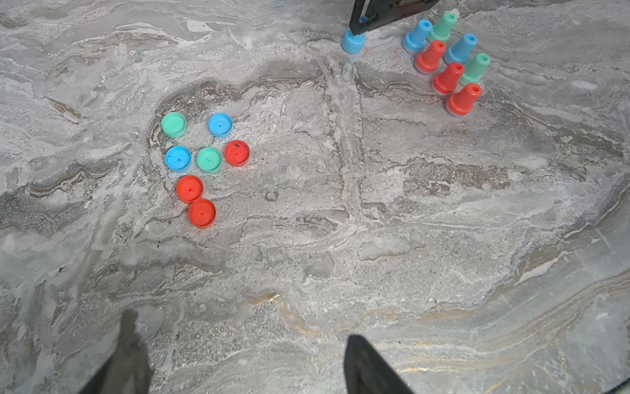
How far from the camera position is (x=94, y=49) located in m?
0.341

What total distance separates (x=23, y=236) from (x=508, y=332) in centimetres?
44.3

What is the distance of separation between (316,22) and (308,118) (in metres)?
0.144

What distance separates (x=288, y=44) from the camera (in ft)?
1.342

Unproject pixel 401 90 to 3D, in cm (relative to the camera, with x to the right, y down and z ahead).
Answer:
(9.8, -12.1, 42.1)

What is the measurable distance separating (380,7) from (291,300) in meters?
0.279

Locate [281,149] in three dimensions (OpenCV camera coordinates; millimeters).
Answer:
(-38, -49, 355)

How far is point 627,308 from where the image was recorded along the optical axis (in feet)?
1.255

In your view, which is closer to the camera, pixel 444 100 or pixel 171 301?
pixel 171 301

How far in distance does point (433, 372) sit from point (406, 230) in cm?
11.4

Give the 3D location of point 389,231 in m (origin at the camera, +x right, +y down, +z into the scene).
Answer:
(0.068, 0.030, 0.352)

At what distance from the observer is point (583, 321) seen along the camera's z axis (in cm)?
36.7

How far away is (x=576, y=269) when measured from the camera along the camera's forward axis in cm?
38.5

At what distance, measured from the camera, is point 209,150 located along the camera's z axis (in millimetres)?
330

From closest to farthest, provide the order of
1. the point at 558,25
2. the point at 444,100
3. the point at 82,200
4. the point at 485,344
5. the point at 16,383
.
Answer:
the point at 16,383 → the point at 82,200 → the point at 485,344 → the point at 444,100 → the point at 558,25

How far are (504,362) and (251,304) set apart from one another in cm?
22.0

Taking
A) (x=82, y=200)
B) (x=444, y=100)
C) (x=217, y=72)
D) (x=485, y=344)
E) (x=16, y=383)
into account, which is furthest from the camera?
(x=444, y=100)

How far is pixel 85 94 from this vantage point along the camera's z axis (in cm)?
31.9

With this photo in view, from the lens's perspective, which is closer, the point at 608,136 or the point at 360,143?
the point at 360,143

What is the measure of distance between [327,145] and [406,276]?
143 mm

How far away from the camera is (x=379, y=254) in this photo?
34.1 cm

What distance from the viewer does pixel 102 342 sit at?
251 millimetres

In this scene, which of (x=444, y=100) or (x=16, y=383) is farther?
(x=444, y=100)
